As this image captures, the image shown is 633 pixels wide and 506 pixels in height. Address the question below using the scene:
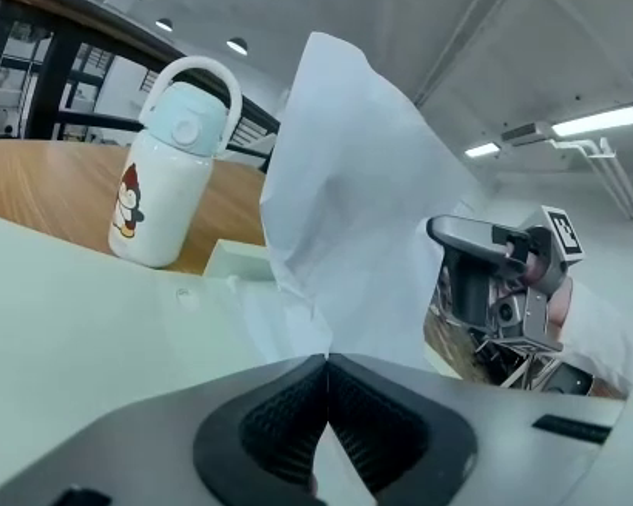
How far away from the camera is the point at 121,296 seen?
0.555 feet

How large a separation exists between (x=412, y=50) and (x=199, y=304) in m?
4.627

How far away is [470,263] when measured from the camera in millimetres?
208

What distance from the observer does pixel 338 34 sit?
3278mm

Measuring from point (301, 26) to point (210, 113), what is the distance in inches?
199.44

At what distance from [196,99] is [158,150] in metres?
0.055

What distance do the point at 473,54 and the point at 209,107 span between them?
13.158 ft

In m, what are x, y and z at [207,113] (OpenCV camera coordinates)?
(-0.096, -0.122, 0.176)

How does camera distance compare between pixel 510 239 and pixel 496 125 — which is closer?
pixel 510 239

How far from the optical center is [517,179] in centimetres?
389.5

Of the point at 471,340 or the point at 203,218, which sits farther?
the point at 471,340

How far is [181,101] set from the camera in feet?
0.518

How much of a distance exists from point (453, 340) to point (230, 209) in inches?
133.93

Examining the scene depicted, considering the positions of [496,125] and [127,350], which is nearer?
[127,350]

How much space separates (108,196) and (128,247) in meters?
0.153

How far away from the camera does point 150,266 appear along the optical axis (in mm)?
218

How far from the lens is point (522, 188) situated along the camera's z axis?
3.935 m

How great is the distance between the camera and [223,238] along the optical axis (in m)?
0.368

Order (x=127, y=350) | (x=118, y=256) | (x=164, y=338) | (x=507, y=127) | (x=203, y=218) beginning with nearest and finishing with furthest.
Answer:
(x=127, y=350), (x=164, y=338), (x=118, y=256), (x=203, y=218), (x=507, y=127)

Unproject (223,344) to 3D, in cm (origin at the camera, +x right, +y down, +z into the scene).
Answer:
(-8.7, 8.6, 20.3)

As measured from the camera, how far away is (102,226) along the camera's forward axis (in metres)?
0.221

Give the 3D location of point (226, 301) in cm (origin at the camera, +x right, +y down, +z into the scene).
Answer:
(-10.1, 5.5, 25.1)

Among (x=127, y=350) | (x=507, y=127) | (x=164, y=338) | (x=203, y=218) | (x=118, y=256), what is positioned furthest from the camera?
(x=507, y=127)
